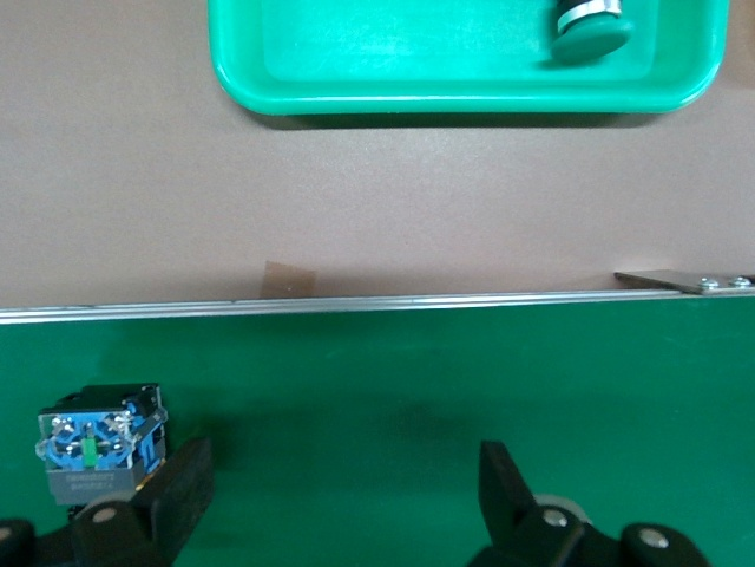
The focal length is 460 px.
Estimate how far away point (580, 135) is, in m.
0.253
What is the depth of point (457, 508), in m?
0.209
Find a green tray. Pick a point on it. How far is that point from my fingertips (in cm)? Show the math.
Where the fingertips would meet: pixel (350, 451), depth: about 16.4 cm
Green tray: pixel (287, 56), depth: about 24.2 cm
Forward = object depth - fingertip depth = 24.2 - 16.4 = 7.8 cm
Right of the fingertips: about -3.9 cm
Down from the fingertips: about -18.2 cm
Distance = sqrt(forward^2 + right^2 + down^2) = sqrt(7.8^2 + (-3.9)^2 + (-18.2)^2) = 20.2 cm
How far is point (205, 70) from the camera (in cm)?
24.4
